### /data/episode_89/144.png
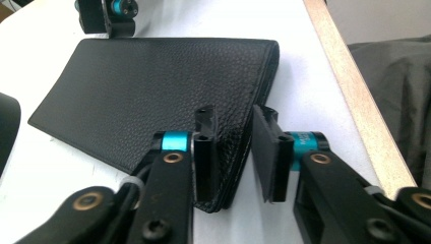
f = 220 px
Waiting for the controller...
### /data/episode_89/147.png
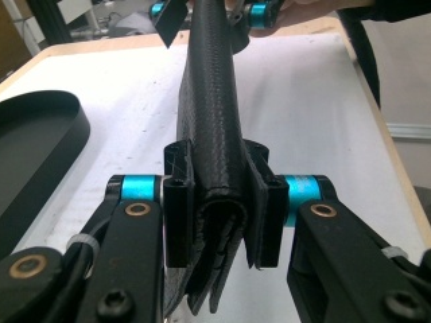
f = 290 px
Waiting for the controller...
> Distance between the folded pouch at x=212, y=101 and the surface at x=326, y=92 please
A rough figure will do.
roughly 24 cm
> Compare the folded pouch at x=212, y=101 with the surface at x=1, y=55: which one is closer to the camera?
the folded pouch at x=212, y=101
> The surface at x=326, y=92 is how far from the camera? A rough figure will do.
roughly 32 cm
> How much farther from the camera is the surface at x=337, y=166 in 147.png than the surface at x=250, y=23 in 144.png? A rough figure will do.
9 cm
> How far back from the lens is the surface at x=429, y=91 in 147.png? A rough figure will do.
roughly 124 cm
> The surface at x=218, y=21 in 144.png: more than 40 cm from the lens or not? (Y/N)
N
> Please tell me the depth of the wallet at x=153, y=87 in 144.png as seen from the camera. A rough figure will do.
roughly 14 cm
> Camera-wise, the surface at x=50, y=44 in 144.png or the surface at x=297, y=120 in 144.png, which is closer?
the surface at x=297, y=120 in 144.png
